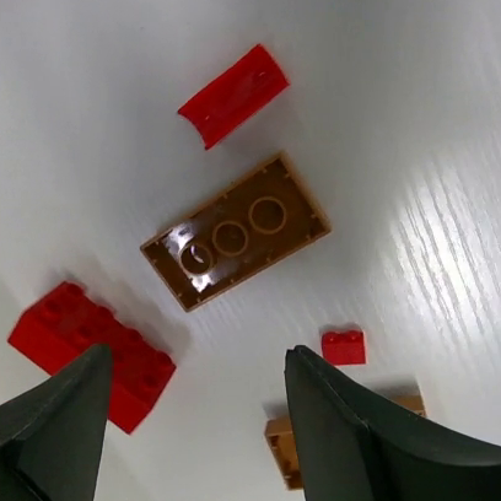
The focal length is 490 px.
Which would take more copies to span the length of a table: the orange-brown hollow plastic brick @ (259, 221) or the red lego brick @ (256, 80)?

the red lego brick

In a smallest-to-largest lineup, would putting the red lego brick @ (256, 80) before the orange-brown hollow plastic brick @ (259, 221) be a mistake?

no

